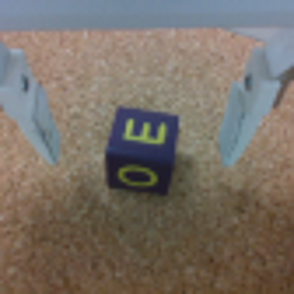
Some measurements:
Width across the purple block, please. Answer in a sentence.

A gripper closing on the purple block needs an opening of about 3.2 cm.

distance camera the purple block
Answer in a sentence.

The purple block is at a depth of 19.0 cm.

